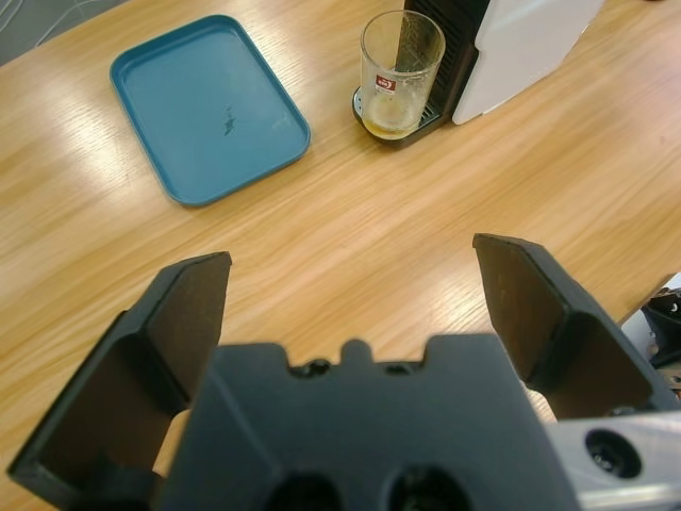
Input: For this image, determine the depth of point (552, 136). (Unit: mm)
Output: 376 mm, roughly.
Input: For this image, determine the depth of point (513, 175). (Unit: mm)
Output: 361 mm, roughly.
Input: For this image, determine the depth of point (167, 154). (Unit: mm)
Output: 356 mm, roughly.
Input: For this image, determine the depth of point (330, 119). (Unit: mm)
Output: 375 mm, roughly.
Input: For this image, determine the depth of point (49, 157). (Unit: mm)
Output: 353 mm, roughly.
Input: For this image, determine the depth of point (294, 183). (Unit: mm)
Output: 353 mm, roughly.
